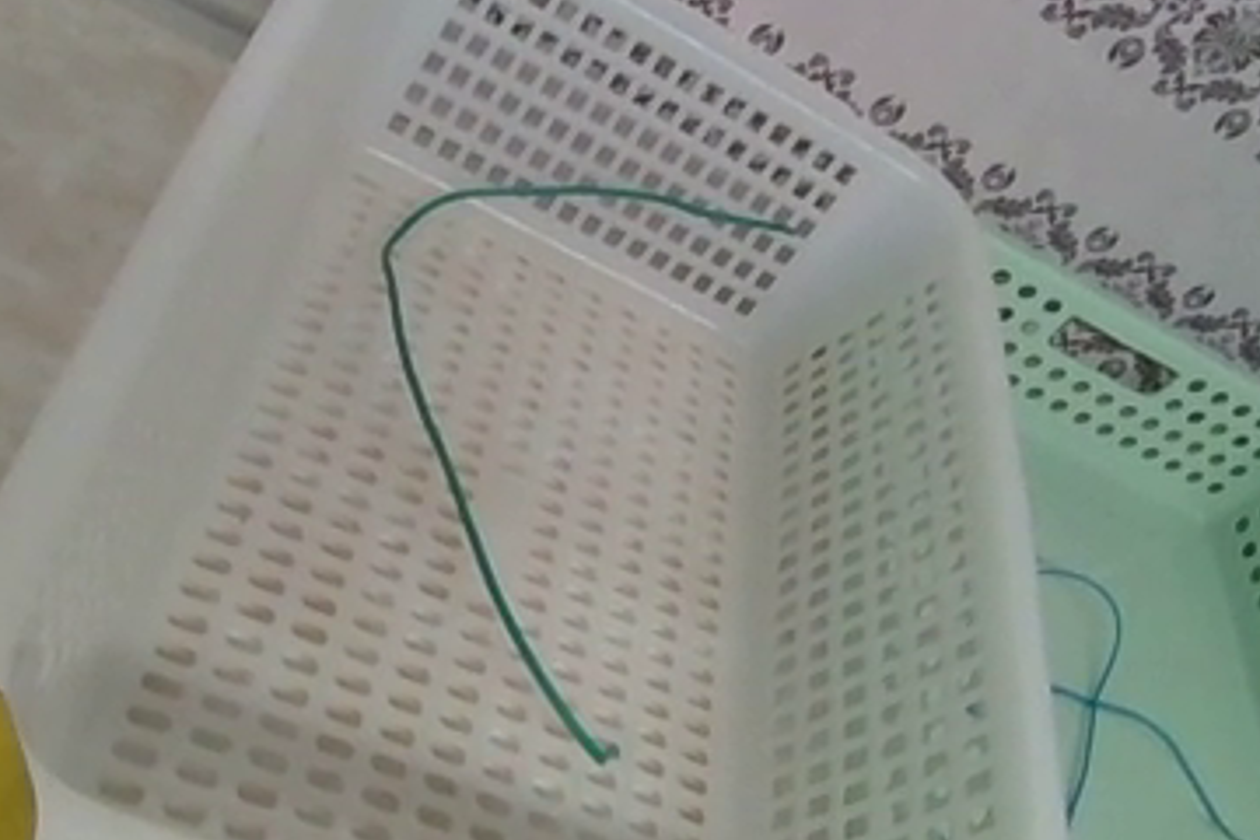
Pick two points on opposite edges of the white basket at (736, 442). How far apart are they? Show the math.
Actual span ≈ 26.1 cm
Edges: (108, 302), (1055, 794)
Apparent span = √((1055 - 108)² + (794 - 302)²) = 1067 px
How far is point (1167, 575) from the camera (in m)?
0.642
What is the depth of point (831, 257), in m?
0.545
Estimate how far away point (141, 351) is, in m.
0.292
